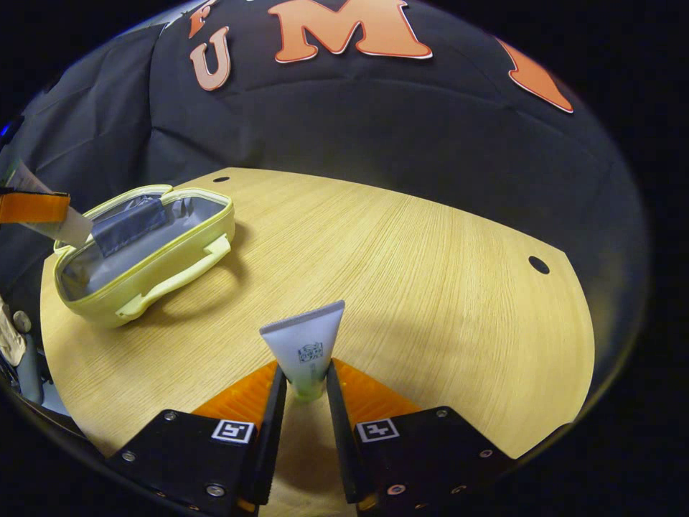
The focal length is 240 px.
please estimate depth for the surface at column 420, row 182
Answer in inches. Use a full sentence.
The camera is separated from the surface at column 420, row 182 by 20 inches.

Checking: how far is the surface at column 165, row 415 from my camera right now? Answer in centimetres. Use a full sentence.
In this image, the depth of the surface at column 165, row 415 is roughly 5 centimetres.

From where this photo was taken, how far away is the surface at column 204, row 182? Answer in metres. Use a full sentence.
The range from the camera to the surface at column 204, row 182 is 0.58 metres.

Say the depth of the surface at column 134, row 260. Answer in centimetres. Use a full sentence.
The distance between the lens and the surface at column 134, row 260 is 25 centimetres.

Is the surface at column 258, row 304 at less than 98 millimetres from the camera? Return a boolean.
False

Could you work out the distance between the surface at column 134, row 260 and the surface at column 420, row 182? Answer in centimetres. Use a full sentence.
The surface at column 420, row 182 lies at a distance from the surface at column 134, row 260 of about 61 centimetres.

